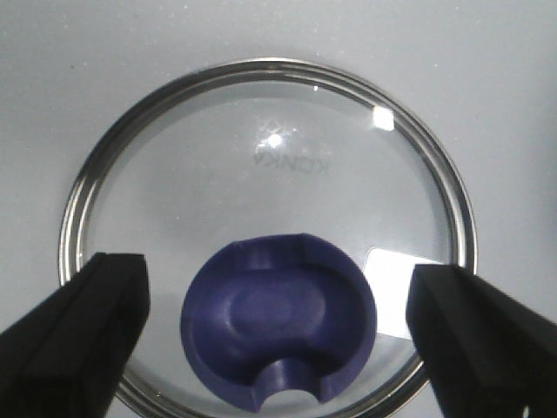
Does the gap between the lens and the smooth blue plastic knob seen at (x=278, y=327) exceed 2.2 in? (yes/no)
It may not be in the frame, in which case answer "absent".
yes
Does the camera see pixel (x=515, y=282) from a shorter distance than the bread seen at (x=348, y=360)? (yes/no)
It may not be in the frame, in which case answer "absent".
absent
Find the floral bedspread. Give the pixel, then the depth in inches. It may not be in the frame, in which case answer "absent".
absent
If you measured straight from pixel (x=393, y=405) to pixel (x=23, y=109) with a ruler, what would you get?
8.0 in
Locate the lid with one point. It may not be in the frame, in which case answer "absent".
(x=265, y=174)
